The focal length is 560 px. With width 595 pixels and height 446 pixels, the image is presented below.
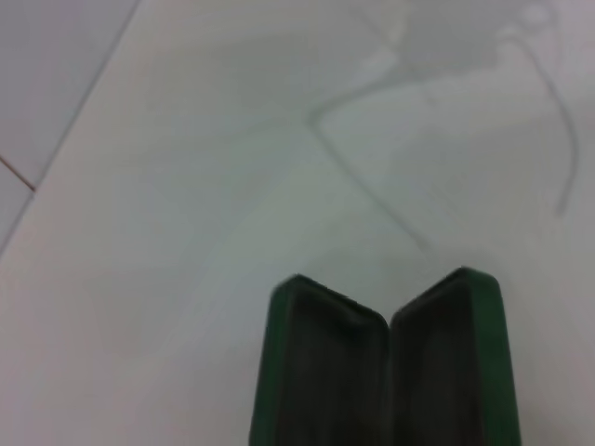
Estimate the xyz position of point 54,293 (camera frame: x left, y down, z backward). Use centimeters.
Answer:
(16.3, 4.7, -39.3)

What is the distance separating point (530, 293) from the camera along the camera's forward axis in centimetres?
28.4

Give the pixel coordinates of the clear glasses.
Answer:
(372, 186)

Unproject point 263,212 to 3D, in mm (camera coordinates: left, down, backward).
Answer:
(18, -9, -374)

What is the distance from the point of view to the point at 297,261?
341mm

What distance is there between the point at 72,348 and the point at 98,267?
60 mm

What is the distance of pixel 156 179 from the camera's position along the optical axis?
1.404 ft

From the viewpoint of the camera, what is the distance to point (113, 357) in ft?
1.129

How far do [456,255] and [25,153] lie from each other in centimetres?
33.1

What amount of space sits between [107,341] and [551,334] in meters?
0.252

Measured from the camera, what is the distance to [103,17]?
0.532m

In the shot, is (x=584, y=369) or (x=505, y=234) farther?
(x=505, y=234)

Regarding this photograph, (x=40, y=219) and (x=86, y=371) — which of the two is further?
(x=40, y=219)

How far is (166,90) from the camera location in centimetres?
49.3

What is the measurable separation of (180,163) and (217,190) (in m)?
0.049

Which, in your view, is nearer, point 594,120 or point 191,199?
point 594,120

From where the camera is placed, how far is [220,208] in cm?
38.8

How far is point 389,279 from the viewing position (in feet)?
1.028
